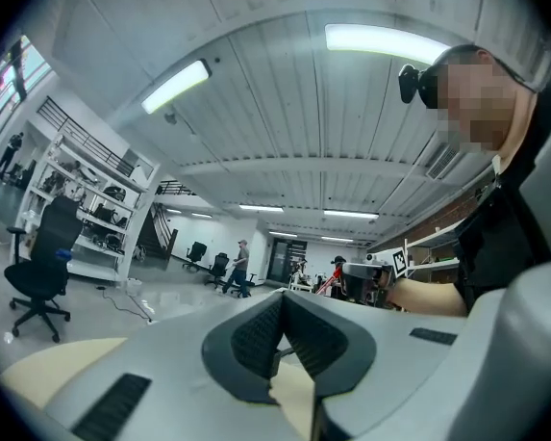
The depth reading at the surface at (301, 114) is 1.47 m.
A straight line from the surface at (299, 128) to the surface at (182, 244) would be 5.42 m long.
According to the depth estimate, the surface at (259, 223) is 4.79 m from the camera.
